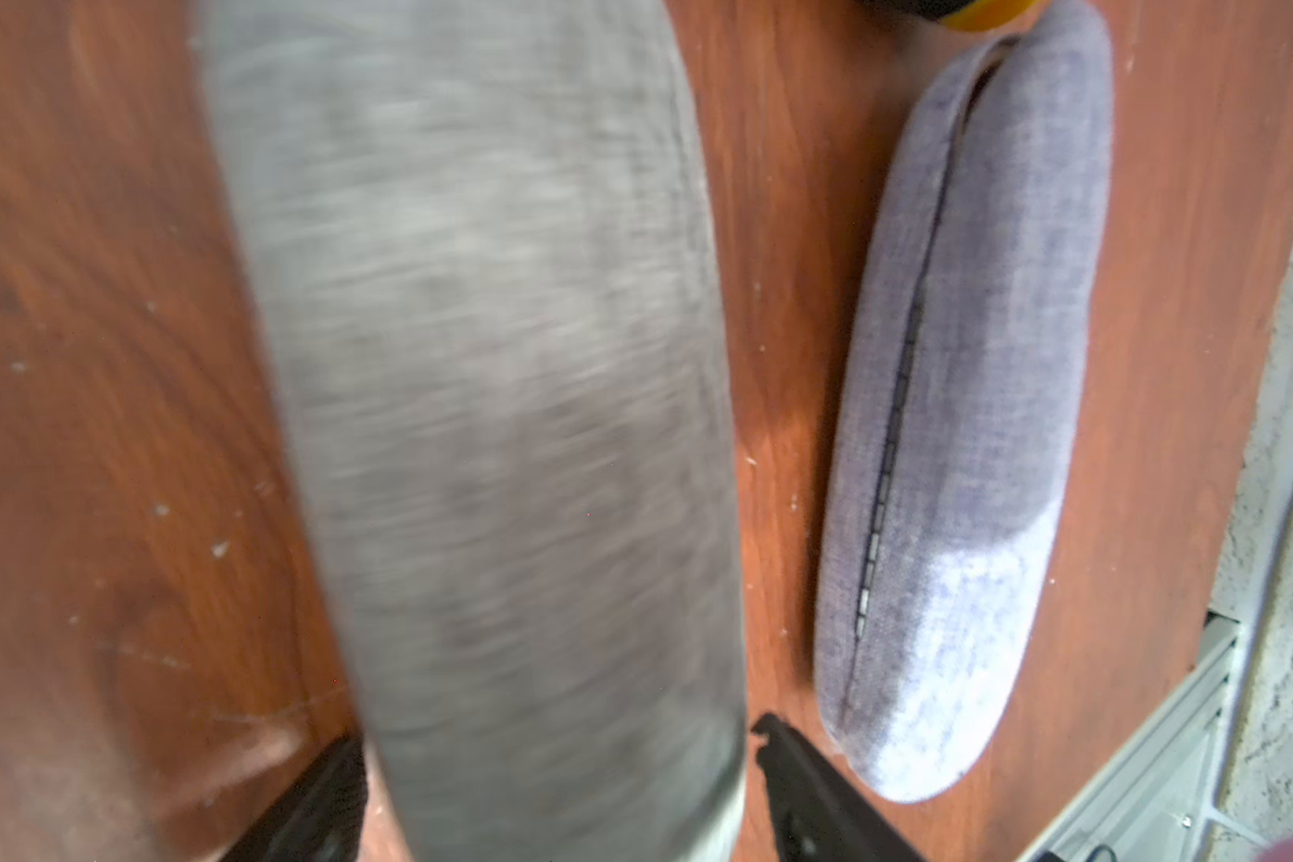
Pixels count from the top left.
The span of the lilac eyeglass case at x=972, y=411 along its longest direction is 155 mm.
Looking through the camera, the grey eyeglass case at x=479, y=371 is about 64 mm away.
